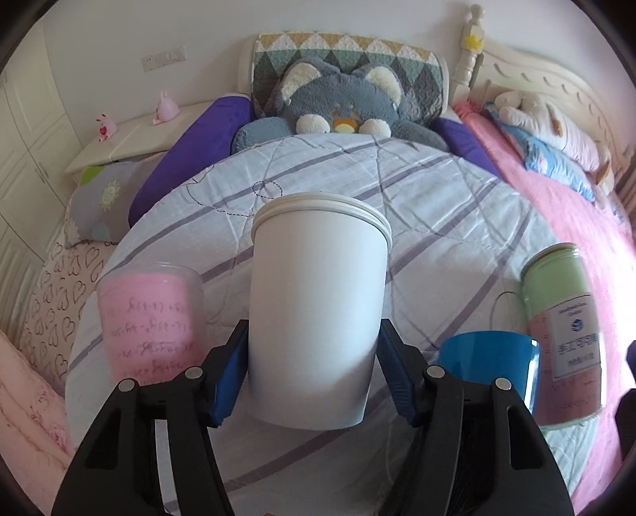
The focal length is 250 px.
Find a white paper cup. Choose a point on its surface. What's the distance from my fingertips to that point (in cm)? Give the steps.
Where the fingertips would meet: at (312, 325), depth ≈ 13.1 cm
White paper cup: at (321, 248), depth ≈ 9.7 cm
Ahead = object depth - fingertip depth = 9.7 - 13.1 = -3.4 cm
Right of the fingertips ≈ 0.4 cm
Down from the fingertips ≈ -4.0 cm
Total distance = sqrt(ahead^2 + right^2 + down^2) = sqrt((-3.4)^2 + 0.4^2 + (-4.0)^2) = 5.3 cm
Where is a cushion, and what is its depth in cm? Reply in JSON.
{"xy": [206, 142], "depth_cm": 51.5}
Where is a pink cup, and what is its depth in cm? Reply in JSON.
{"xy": [151, 307], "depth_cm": 9.2}
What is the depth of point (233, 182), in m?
0.211
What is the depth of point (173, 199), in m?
0.202
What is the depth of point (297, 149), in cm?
24.0
